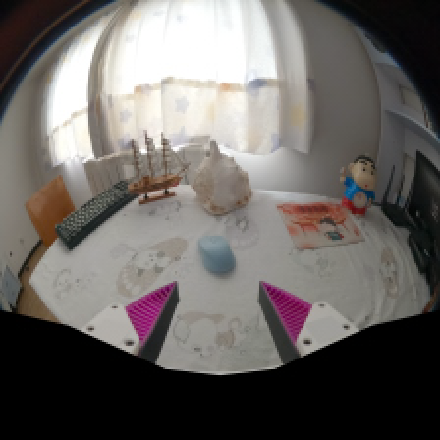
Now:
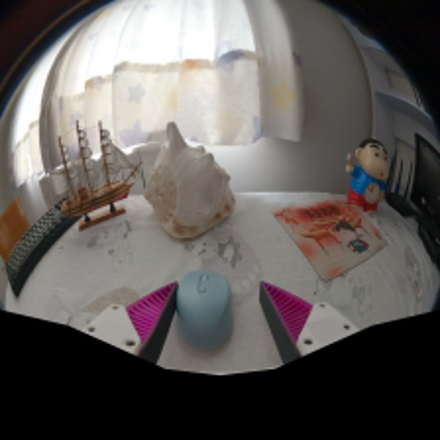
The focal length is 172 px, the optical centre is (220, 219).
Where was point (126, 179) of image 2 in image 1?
[178, 173]
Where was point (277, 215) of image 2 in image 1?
[279, 207]
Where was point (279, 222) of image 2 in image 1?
[278, 212]
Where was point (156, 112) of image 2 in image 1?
[197, 121]
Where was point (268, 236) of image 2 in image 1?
[268, 219]
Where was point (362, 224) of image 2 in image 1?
[344, 222]
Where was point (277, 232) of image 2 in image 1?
[275, 217]
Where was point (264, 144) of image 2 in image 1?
[282, 153]
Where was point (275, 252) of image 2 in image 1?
[270, 228]
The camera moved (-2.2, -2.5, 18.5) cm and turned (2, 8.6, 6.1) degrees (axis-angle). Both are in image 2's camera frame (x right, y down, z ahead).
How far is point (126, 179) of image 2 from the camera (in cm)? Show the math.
In image 1: (178, 173)
Lens distortion: too large to triangulate
Depth ~ 34.1 cm
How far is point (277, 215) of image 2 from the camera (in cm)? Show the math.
In image 1: (279, 207)
Lens distortion: small
With the camera's turn undone = (279, 207) rotated by (-2, -8.6, -6.1) degrees = (250, 209)
Shift in x = 250 - 277 = -27 px
Pixels from centre = 250 - 220 = 30 px
Depth = (focal length * move right - pixels from centre * move ahead) / shift = (172 * (-2.2) - 30 * 18.5) / (-27) = (-378.4 - 555) / (-27) = -933.4 / (-27) = 34.6 cm
